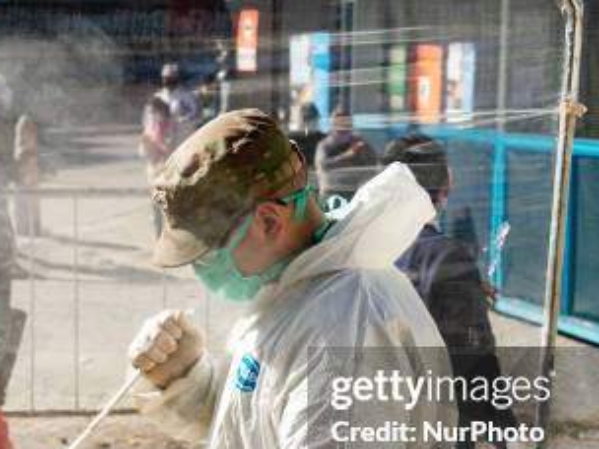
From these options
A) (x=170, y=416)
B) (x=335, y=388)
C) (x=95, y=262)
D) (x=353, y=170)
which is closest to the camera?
(x=335, y=388)

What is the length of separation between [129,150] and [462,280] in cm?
125

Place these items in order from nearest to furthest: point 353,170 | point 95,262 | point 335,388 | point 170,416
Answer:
point 335,388 < point 170,416 < point 353,170 < point 95,262

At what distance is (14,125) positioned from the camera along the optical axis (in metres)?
5.07

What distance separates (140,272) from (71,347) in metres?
0.51

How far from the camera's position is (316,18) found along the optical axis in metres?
4.67

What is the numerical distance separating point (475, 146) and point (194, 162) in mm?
2087

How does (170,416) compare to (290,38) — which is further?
(290,38)

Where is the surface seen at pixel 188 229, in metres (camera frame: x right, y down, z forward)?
(-0.19, 0.01, 2.66)

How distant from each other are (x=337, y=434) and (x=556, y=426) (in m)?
5.77

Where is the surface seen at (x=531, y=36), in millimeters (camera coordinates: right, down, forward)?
(676, -550, 4650)

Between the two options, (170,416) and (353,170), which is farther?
(353,170)

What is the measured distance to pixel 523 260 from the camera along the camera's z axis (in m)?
6.79

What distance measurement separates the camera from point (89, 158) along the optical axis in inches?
206

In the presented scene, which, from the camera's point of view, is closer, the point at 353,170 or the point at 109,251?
the point at 353,170

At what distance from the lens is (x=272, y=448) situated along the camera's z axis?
260 centimetres

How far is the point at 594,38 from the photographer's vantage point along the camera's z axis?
1009 centimetres

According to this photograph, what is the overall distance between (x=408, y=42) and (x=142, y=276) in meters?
1.41

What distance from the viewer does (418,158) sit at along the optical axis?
4.52 m

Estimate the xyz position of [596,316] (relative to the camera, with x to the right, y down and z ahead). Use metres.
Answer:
(1.85, 0.57, 9.90)

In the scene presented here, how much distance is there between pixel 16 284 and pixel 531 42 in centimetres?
213

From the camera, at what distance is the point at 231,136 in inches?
103

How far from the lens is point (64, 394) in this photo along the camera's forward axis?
23.8 ft
